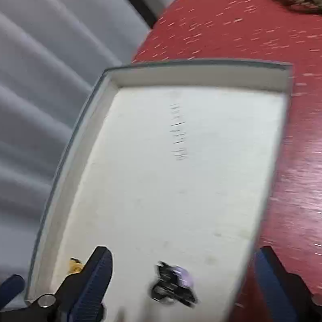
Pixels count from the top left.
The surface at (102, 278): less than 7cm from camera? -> no
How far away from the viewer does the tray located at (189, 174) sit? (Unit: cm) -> Approximately 20.8cm.
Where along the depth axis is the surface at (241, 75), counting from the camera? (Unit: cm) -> 20.0cm or so.
